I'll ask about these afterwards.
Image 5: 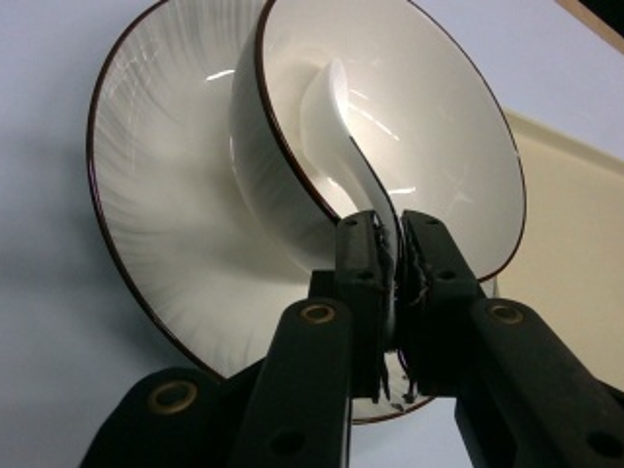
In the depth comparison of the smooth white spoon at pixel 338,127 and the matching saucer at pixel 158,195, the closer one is the smooth white spoon.
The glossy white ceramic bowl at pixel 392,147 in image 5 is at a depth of 7.2 inches.
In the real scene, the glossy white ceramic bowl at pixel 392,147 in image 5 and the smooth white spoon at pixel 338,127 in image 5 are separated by 2.6 inches, point to point.
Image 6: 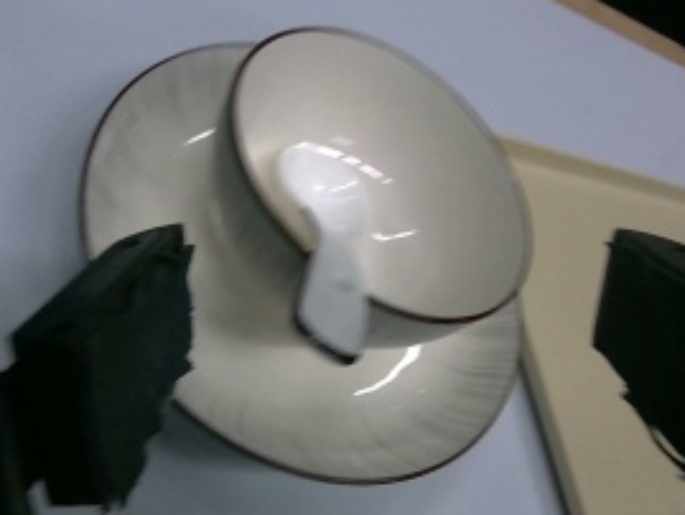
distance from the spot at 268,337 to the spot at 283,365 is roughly 0.5 inches
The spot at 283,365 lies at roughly 7.7 inches from the camera.
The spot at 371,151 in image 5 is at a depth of 7.1 inches.
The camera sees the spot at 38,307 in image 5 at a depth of 5.1 inches.
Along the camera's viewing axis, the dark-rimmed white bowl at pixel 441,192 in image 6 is 8.8 inches out.
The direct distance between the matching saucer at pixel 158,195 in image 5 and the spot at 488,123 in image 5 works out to 5.2 inches.
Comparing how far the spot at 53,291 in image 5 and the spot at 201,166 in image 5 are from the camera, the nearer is the spot at 53,291 in image 5.
